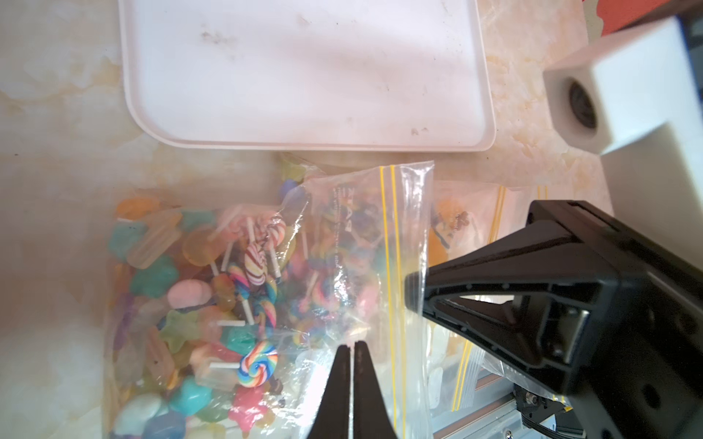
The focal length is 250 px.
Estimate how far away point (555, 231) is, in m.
0.12
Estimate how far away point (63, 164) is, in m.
0.16
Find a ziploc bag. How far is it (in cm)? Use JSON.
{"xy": [247, 287], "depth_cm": 15.4}
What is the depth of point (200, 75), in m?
0.19
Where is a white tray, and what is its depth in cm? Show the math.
Pixel: (362, 75)
Edge pixels: (123, 75), (487, 75)
Span in the image = 487 - 123 = 364 px
Real span ≈ 38.6 cm
Depth = focal length · real span / span in the image = 250 · 38.6 / 364 = 26.5 cm
